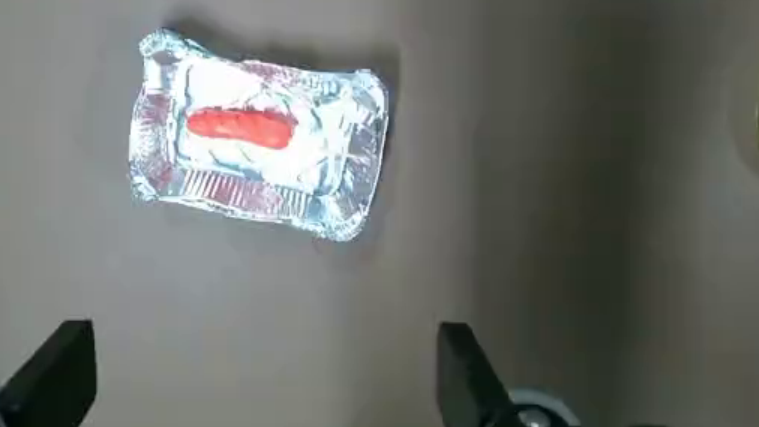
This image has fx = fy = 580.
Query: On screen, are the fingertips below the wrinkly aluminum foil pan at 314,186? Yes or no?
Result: Yes.
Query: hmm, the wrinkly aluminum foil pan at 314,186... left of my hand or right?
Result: Pretty sure it's right.
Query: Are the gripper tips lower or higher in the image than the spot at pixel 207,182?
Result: In the image, the gripper tips appear lower than the spot at pixel 207,182.
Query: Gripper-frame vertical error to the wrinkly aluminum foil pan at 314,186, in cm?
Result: Move the gripper 4.0 centimetres down.
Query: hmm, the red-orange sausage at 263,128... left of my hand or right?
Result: Pretty sure it's left.
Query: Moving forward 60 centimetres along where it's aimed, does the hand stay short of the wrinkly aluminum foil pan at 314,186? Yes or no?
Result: No
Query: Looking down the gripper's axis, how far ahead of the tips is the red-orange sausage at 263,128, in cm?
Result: Something like 37.8 centimetres.
